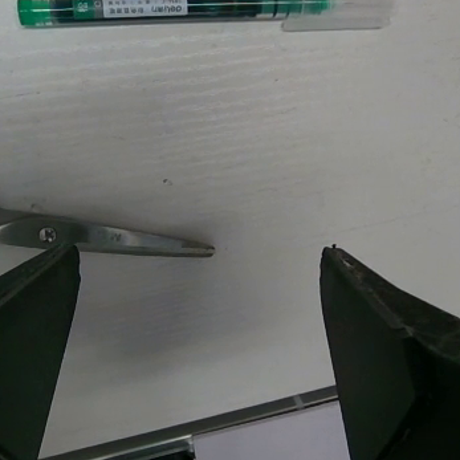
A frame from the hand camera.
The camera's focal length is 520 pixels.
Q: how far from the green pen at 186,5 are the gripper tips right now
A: 95 mm.
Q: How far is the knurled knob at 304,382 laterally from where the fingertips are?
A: I don't see the knurled knob anywhere in the frame.
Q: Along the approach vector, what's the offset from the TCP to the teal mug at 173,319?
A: I don't see the teal mug anywhere in the frame.
